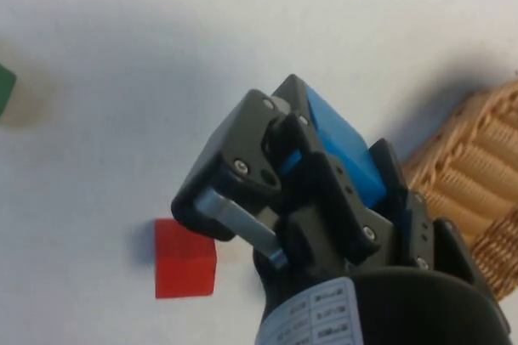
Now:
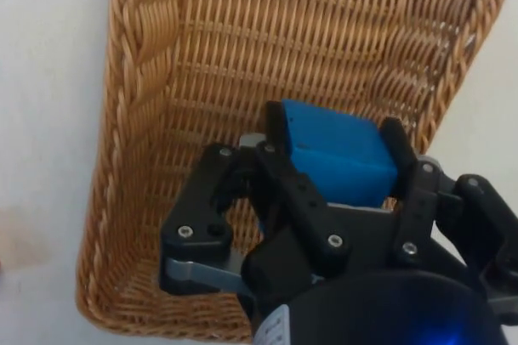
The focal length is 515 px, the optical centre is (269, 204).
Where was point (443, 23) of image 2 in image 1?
out of view
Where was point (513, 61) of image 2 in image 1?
out of view
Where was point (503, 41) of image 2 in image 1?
out of view
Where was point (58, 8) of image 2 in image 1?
[363, 115]
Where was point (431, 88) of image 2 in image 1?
out of view
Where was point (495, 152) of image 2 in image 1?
out of view
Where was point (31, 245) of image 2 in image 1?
[237, 251]
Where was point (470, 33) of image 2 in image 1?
out of view
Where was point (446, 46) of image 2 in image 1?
out of view
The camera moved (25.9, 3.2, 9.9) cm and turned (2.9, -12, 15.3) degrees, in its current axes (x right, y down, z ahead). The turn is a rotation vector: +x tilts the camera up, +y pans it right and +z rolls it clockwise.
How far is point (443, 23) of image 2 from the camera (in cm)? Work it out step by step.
In image 1: out of view, so can't triangulate
Depth by eye ≈ 29.8 cm
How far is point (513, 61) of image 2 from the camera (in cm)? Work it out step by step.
In image 1: out of view, so can't triangulate
Depth by eye ≈ 36.5 cm
